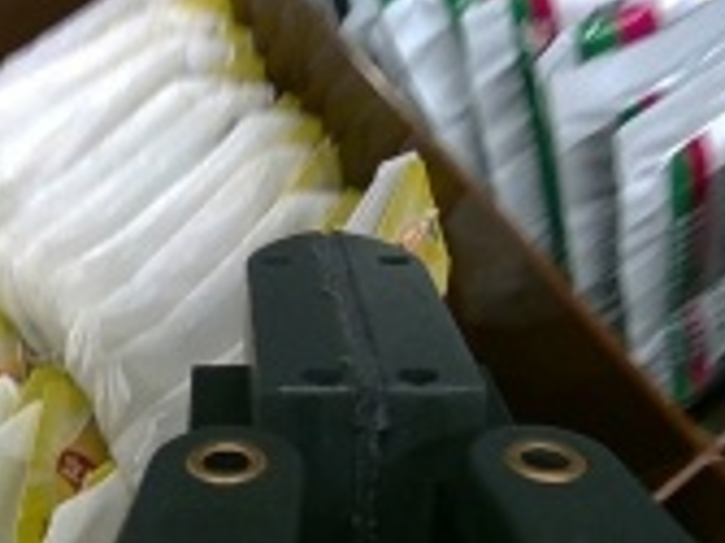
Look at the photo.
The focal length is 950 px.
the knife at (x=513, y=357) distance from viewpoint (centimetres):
not in the image
